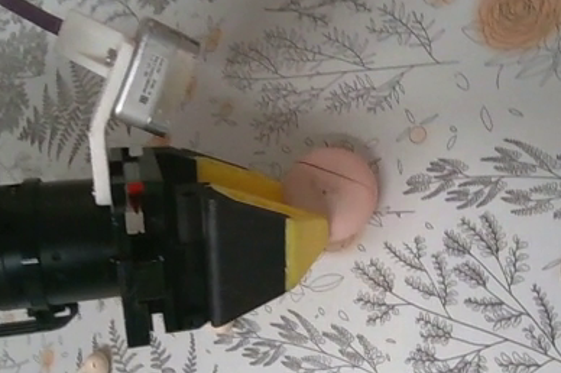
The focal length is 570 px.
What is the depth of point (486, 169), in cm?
27.2
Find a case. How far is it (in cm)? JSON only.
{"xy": [337, 187], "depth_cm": 28.8}
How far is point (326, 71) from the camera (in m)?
0.330
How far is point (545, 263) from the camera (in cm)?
25.1
